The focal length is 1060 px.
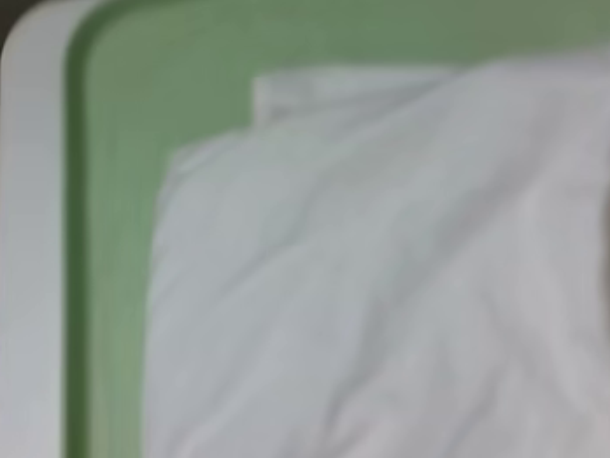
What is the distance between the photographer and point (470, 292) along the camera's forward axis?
396mm

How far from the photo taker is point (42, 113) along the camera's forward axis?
46.2cm

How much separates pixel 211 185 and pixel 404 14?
4.19 inches

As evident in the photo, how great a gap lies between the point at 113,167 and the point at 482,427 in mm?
190

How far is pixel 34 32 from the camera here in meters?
0.473

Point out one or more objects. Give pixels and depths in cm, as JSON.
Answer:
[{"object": "tray", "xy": [111, 269], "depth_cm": 44.2}, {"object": "shirt", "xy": [412, 339], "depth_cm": 39.7}]

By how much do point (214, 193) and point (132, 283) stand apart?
0.051 m

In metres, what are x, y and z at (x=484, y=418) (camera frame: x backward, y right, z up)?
(-0.385, 0.064, -0.067)

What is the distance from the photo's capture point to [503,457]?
0.381 m

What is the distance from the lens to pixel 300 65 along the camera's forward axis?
1.455ft

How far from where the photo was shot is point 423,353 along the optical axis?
0.395 meters

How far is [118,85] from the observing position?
46.5 centimetres

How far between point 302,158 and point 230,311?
6.7cm

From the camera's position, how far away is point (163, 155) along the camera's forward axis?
45.2 centimetres

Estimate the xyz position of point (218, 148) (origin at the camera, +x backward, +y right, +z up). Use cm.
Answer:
(-43.3, -3.6, 3.3)
